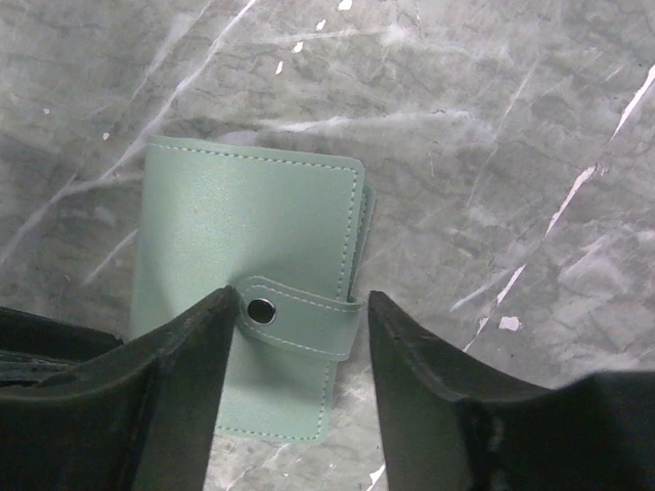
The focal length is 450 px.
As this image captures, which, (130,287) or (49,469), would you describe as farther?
(130,287)

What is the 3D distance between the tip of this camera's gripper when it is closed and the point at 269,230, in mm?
25

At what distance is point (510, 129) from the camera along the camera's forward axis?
0.153 meters

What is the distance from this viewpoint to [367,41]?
14.8 centimetres

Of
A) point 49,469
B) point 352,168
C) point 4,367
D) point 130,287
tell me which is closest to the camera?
point 49,469

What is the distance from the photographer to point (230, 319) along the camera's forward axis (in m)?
0.148

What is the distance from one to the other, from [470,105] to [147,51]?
0.112m

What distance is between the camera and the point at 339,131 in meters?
0.155

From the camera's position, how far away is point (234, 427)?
6.67 inches

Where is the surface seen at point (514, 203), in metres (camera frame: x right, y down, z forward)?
(0.066, -0.015, 0.159)

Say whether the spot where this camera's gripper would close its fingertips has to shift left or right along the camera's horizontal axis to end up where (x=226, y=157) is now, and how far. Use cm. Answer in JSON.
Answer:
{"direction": "left", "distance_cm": 2.3}

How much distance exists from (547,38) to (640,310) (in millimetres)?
104

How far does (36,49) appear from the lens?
151mm

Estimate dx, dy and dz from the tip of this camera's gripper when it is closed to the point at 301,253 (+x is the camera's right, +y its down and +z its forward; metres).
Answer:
(0.001, -0.015, 0.002)

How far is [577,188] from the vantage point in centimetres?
15.7

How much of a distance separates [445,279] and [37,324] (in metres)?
0.142

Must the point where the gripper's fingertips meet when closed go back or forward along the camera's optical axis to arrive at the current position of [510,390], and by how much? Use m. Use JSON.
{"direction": "back", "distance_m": 0.080}

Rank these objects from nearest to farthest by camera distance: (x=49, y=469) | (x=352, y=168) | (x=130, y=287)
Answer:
(x=49, y=469)
(x=352, y=168)
(x=130, y=287)

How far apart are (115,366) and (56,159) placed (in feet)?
0.367

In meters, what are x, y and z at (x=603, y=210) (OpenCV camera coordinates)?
(0.097, -0.012, 0.158)

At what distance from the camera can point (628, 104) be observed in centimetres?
15.0

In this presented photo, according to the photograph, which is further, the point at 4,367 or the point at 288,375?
the point at 288,375

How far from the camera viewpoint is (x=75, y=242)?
0.166 meters

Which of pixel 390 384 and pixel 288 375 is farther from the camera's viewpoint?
pixel 288 375

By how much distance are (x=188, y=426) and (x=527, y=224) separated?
12.9cm

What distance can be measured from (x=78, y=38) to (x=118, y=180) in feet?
0.164

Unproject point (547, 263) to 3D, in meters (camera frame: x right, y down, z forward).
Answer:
(0.080, 0.007, 0.163)
